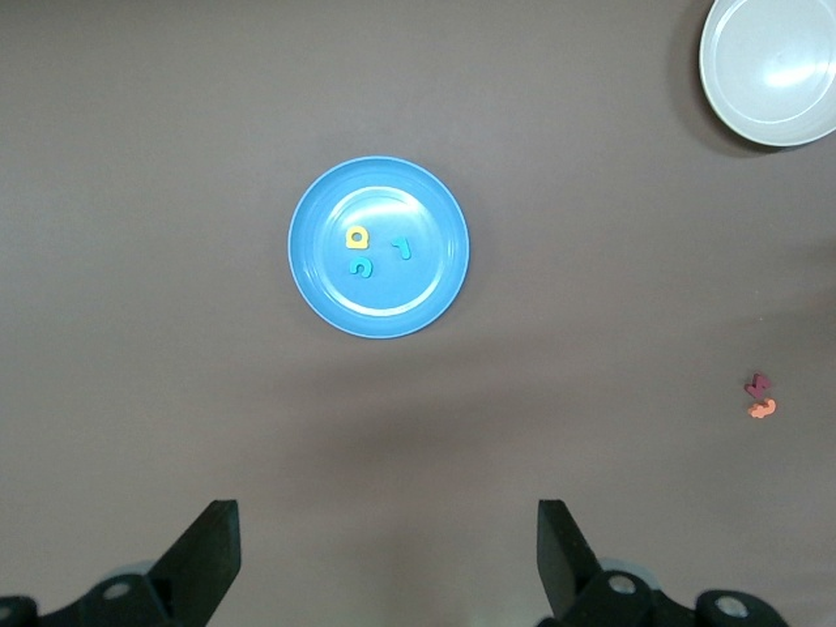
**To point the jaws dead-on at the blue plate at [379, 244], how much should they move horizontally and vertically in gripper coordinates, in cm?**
3.8 cm to the left, 11.0 cm up

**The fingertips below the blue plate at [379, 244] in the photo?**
yes

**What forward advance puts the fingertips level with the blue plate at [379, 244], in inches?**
16.3 in

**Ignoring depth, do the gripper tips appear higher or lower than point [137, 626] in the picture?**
higher

